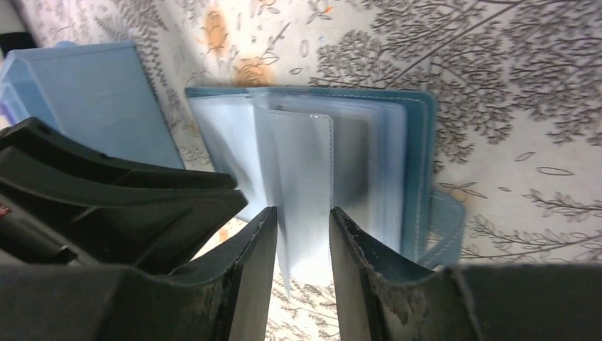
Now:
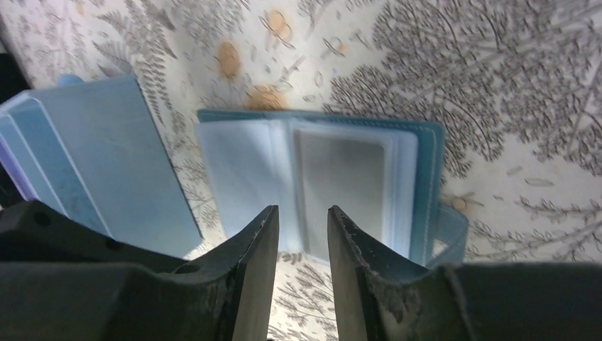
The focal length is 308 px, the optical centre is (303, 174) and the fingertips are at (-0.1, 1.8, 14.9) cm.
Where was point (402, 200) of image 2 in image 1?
[390, 186]
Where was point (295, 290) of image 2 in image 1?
[287, 282]
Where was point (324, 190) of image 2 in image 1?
[310, 178]
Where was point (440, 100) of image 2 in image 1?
[437, 70]
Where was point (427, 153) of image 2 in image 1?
[417, 128]
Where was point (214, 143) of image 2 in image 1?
[202, 123]
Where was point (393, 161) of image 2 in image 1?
[382, 142]
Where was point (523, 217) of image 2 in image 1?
[534, 213]
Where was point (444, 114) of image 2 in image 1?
[443, 86]
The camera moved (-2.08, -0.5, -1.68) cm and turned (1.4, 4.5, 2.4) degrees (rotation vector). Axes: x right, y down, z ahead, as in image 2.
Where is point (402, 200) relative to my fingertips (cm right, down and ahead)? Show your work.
Same point in image 1: (390, 186)
Lens distortion: small
Corrected for the turn = (390, 186) rotated by (-1.4, -4.5, -2.4) degrees = (365, 190)
Parallax in x = 365 − 402 = -37 px
Pixels from centre = 365 − 303 = 62 px
Depth = (focal length × move right − pixels from centre × move ahead) ÷ parallax = (308 × (-2.08) − 62 × (-1.68)) ÷ (-37) = (-640.64 − (-104.16)) ÷ (-37) = -536.48 ÷ (-37) = 14.5 cm
Right of the camera = (x − centre x) × depth ÷ focal length = (402 − 303) × 14.5 ÷ 308 = 4.7 cm
Down from the camera = (y − centre y) × depth ÷ focal length = (200 − 174) × 14.5 ÷ 308 = 1.2 cm
Offset = (right, down, depth) − fingertips = (4.7, 1.2, 14.5) − (-0.1, 1.8, 14.9) = (4.8, -0.6, -0.4) cm
Would closing now pinch that exact spot? maybe
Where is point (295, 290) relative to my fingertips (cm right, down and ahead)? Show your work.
Same point in image 1: (287, 282)
Lens distortion: small
Corrected for the turn = (287, 282) rotated by (-1.4, -4.5, -2.4) degrees = (267, 292)
Parallax in x = 267 − 295 = -28 px
Pixels from centre = 267 − 303 = -36 px
Depth = (focal length × move right − pixels from centre × move ahead) ÷ parallax = (308 × (-2.08) − (-36) × (-1.68)) ÷ (-28) = (-640.64 − 60.48) ÷ (-28) = -701.12 ÷ (-28) = 25.0 cm
Right of the camera ≈ -0.7 cm
Down from the camera ≈ 9.6 cm
Offset = (right, down, depth) − fingertips = (-0.7, 9.6, 25.0) − (-0.1, 1.8, 14.9) = (-0.6, 7.8, 10.1) cm
Would closing now pinch that exact spot? no
